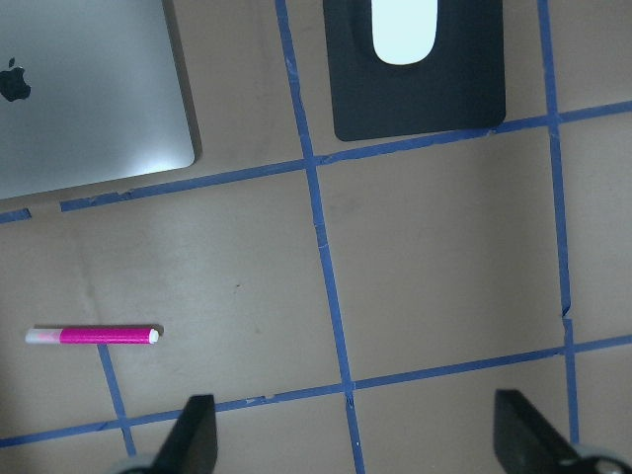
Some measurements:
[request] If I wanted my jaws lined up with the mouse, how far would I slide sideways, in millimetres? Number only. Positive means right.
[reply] 64
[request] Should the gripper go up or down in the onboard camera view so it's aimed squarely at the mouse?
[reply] up
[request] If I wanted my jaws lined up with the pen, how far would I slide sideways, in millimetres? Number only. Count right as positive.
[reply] -243
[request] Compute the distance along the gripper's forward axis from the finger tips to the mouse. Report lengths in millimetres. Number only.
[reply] 277
